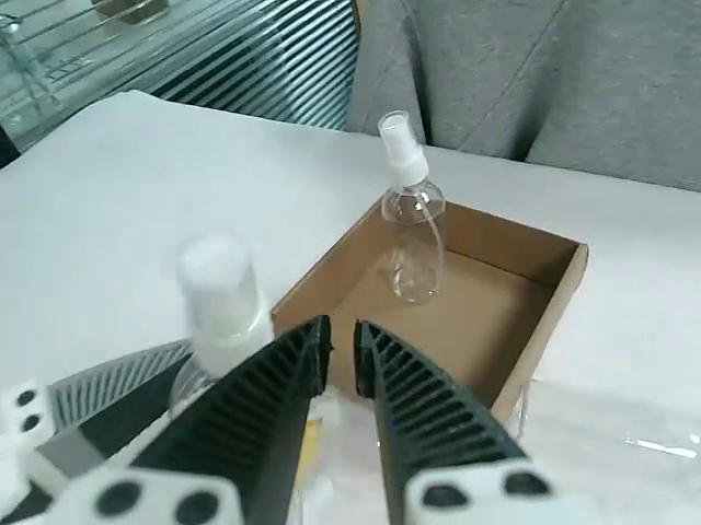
<question>How far back from the spot at pixel 33,257 is the spot at pixel 66,92 along the optical axis in inches?</question>
<answer>Approximately 10.2 inches</answer>
<question>How distant is the spot at pixel 484,354 from the spot at pixel 33,257 in inches?</question>
<answer>Approximately 16.5 inches</answer>
<question>Estimate the real-world distance between the spot at pixel 444,478 and the spot at pixel 259,128. In inches, please.</question>
<answer>Approximately 22.8 inches</answer>
<question>What's the camera depth reading for the spot at pixel 600,130 in inches?</question>
<answer>Approximately 17.4 inches</answer>
<question>How far into the scene is the spot at pixel 484,354, counting from the camera in inches?</question>
<answer>Approximately 13.7 inches</answer>
